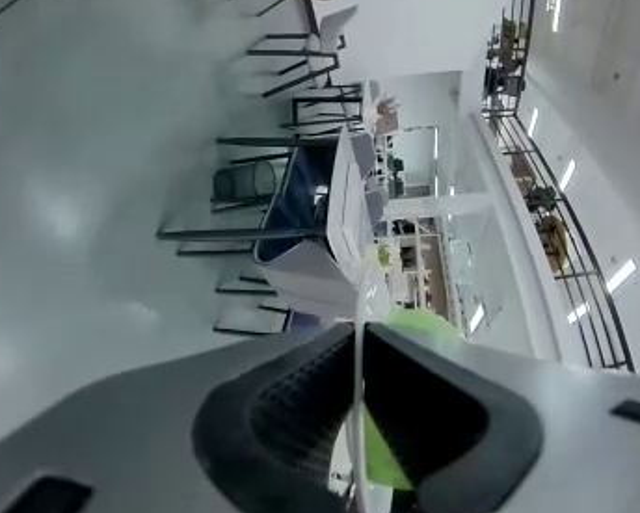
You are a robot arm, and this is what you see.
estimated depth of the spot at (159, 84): 1.03 m
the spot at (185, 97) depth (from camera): 1.19 m
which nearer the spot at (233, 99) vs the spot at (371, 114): The spot at (233, 99)
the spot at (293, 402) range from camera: 0.08 m
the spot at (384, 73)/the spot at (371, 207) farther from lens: The spot at (384, 73)
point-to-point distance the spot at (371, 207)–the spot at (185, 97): 1.28 m
